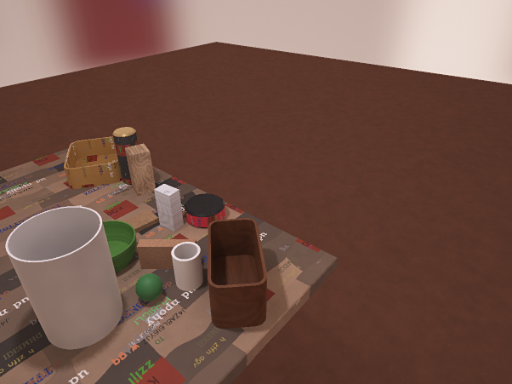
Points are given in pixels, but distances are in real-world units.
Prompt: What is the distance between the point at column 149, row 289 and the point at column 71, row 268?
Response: 145 mm

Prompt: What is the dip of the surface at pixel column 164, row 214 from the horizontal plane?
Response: 90°

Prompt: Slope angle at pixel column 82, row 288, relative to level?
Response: 89°

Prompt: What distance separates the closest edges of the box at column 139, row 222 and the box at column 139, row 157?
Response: 83 mm

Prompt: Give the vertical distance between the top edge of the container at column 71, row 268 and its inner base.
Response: 160 mm

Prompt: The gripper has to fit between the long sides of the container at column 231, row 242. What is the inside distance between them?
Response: 75 mm

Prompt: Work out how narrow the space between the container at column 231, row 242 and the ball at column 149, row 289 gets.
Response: 76 mm

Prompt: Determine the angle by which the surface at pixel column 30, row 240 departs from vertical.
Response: 0°

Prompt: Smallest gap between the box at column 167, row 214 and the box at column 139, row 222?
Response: 9 mm

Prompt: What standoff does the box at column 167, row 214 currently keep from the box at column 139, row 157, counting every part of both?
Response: 122 mm

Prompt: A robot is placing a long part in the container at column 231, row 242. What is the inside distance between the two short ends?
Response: 146 mm

